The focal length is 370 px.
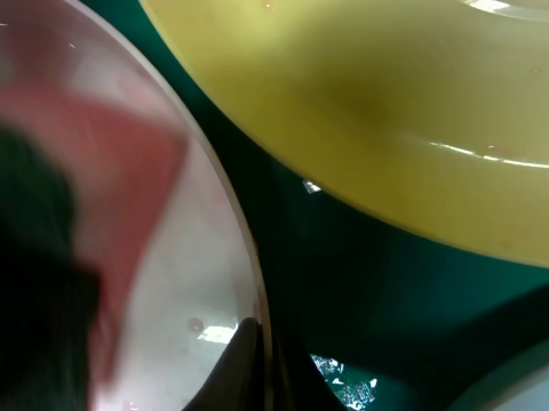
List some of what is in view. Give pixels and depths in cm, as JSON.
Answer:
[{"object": "yellow-green plate", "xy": [419, 114], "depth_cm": 8.0}]

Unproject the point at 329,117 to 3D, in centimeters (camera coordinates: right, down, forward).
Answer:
(1.2, -2.0, 8.4)

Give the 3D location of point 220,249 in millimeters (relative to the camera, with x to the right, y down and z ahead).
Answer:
(-14, 12, 98)

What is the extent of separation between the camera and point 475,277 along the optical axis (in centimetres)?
8.9

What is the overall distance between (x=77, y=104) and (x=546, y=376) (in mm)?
134

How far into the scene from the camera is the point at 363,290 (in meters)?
0.10

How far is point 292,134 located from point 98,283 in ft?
0.24

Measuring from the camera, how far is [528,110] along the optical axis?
7.6 cm

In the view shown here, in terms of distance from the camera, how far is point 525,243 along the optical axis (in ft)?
0.25

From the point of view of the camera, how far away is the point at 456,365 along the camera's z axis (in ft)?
0.31

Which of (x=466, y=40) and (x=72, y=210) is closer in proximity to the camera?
(x=466, y=40)

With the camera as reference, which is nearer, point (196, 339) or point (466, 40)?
point (466, 40)

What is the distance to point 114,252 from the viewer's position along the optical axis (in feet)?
0.35

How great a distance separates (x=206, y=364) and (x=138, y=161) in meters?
0.06

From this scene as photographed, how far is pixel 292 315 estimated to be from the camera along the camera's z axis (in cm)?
10.1

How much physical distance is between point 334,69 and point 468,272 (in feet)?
0.19

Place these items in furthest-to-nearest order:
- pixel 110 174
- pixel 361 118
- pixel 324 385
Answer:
pixel 110 174, pixel 361 118, pixel 324 385

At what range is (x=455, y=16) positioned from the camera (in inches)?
3.04
